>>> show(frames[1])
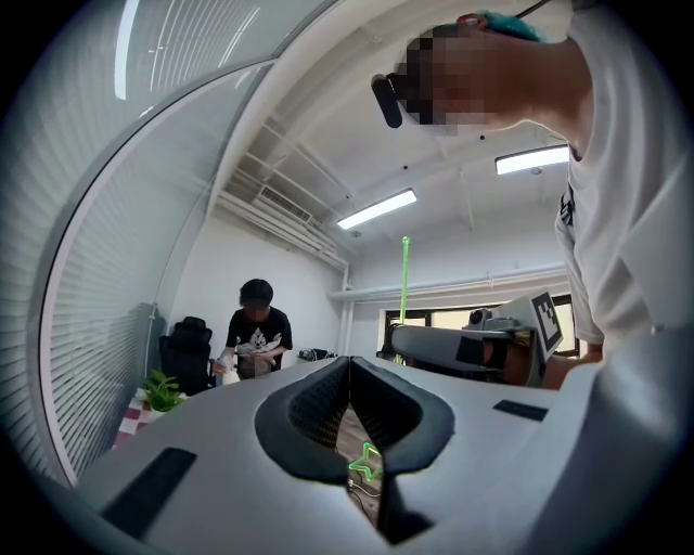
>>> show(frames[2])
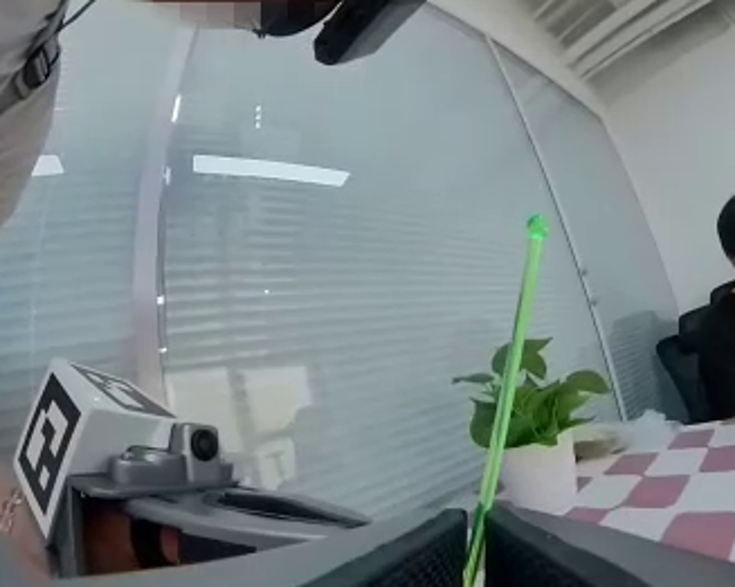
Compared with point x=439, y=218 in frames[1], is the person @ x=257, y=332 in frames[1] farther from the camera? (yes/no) No.
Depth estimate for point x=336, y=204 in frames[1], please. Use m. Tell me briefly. That's 2.94 m.
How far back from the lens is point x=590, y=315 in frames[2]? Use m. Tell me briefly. It's about 0.89 m away.
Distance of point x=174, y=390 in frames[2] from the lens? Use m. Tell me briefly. Maybe 0.45 m.
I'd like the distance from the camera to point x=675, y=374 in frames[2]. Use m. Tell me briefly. Depth: 0.95 m.
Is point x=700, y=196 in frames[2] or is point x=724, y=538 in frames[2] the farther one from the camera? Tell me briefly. Looks like point x=700, y=196 in frames[2].
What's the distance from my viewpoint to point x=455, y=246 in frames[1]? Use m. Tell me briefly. Point x=455, y=246 in frames[1] sits about 2.68 m away.
